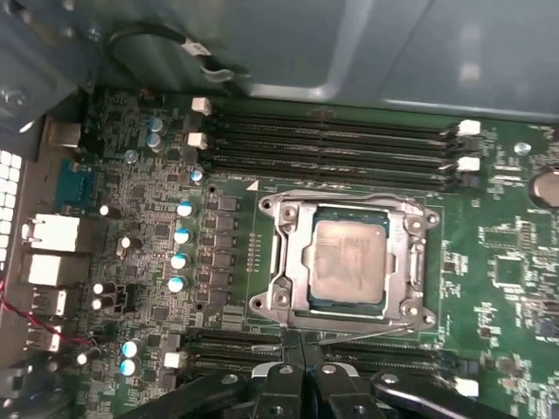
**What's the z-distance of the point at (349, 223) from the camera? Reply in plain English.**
The camera is 18.8 cm from the point at (349, 223).

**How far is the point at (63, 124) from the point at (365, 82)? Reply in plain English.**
It comes to 15.7 cm.

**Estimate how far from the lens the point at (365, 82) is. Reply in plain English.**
The point at (365, 82) sits about 18.0 cm away.

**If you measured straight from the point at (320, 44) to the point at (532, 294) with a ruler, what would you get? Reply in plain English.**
About 17.7 cm.

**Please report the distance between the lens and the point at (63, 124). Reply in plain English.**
Maybe 17.6 cm.

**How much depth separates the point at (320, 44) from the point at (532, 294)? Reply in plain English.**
3.4 cm behind.

